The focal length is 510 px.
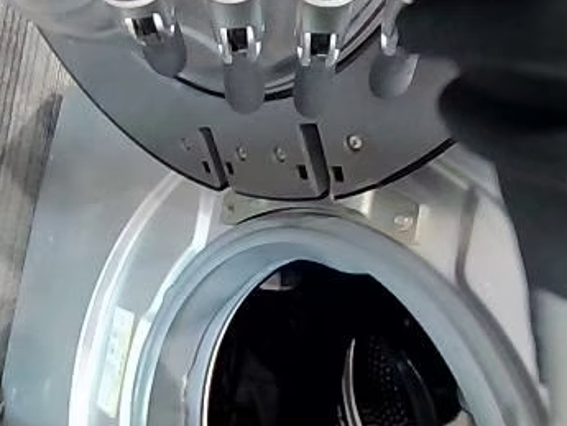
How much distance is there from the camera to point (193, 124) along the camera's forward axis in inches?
12.63

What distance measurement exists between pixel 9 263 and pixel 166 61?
46.7 cm

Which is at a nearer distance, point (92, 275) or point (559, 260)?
point (559, 260)

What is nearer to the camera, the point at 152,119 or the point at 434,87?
the point at 434,87

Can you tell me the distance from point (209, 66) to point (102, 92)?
0.120 metres

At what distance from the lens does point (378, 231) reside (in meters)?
0.294

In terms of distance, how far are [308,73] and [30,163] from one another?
1.561ft

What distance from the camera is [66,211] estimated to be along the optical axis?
490mm

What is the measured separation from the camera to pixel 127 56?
1.087 feet

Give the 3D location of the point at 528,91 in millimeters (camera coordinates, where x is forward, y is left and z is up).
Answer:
(55, -27, 13)

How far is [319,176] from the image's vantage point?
0.916ft

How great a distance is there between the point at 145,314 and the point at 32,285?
16.5 centimetres

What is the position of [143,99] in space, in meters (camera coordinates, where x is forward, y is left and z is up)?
(0.342, 0.095, 0.077)

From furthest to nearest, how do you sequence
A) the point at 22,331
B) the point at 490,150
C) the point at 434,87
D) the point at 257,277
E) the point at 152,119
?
the point at 22,331
the point at 257,277
the point at 152,119
the point at 434,87
the point at 490,150

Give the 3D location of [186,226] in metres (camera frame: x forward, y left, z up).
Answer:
(0.404, 0.077, -0.010)

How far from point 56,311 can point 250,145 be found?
293 millimetres

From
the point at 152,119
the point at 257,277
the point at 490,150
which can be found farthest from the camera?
the point at 257,277

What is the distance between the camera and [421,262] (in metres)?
0.277

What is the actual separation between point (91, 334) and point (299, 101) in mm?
354

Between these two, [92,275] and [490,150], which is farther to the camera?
[92,275]

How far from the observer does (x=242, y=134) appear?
0.298 m

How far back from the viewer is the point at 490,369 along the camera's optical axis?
0.819ft

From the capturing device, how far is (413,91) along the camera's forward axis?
8.72 inches
